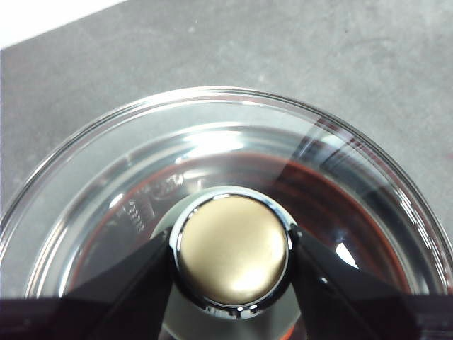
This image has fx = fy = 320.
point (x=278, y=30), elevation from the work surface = 0.00 m
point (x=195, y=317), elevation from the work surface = 0.20 m
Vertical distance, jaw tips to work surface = 0.20 m
